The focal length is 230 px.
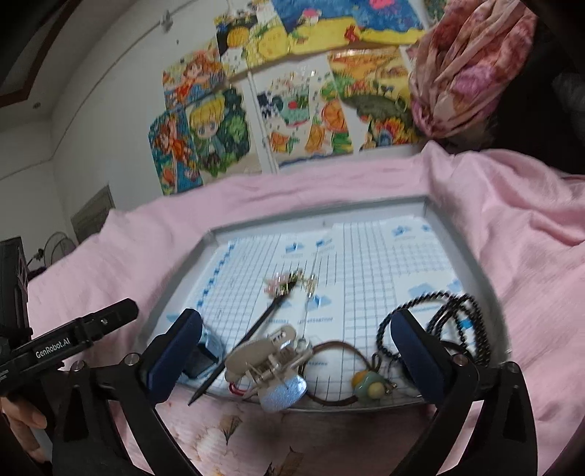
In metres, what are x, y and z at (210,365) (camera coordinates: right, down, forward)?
(-0.079, 0.112, 0.181)

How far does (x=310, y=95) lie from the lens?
2.016 ft

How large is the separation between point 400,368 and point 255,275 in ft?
0.655

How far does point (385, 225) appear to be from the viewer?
28.7cm

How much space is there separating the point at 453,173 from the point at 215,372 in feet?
1.184

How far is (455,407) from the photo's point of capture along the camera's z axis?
3.9 centimetres

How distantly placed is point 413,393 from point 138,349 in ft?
0.892

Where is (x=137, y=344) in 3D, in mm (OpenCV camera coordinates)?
(-182, 113, 196)

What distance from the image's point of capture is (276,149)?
71.7 cm

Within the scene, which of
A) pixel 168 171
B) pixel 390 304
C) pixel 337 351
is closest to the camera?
pixel 337 351

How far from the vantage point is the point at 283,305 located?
8.97 inches

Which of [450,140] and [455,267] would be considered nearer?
[455,267]

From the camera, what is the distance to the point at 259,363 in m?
0.124

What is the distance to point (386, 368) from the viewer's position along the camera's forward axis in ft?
0.459

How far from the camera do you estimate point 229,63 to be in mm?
594

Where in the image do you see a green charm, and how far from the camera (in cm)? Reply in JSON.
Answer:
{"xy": [369, 385], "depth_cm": 12.2}

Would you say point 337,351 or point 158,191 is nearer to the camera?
point 337,351

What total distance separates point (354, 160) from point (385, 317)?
0.617 meters

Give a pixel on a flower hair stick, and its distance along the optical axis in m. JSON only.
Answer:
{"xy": [282, 289], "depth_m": 0.237}

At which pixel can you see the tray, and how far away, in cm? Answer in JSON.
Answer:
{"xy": [472, 264], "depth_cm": 16.2}
